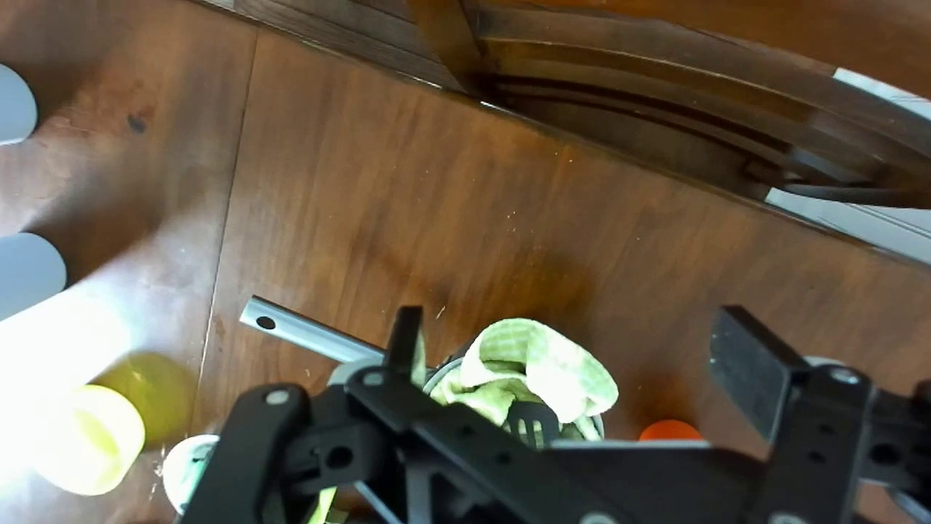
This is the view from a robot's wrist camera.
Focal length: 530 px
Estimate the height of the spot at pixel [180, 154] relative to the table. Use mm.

around 0 millimetres

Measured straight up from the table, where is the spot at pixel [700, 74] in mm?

around 52 millimetres

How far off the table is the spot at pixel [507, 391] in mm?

around 80 millimetres

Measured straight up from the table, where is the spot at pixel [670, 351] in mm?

around 0 millimetres

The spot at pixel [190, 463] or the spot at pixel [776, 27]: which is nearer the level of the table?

the spot at pixel [190, 463]

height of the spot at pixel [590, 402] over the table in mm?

around 120 millimetres

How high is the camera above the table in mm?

around 448 millimetres

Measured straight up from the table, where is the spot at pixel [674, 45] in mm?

around 61 millimetres

